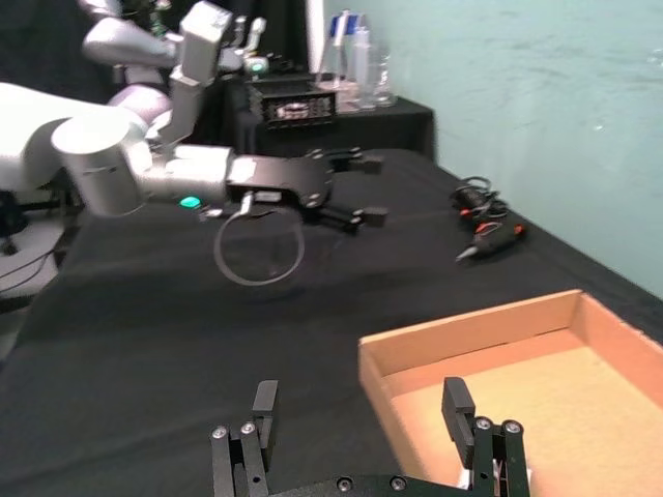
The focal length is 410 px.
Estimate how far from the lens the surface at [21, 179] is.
roughly 37 centimeters
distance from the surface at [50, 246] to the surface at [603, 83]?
roughly 236 centimeters
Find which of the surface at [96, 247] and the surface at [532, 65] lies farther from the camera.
the surface at [532, 65]
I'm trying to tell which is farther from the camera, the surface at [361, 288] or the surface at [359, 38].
the surface at [359, 38]
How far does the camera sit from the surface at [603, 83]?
roughly 72 centimeters
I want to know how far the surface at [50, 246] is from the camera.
roughly 206 centimeters
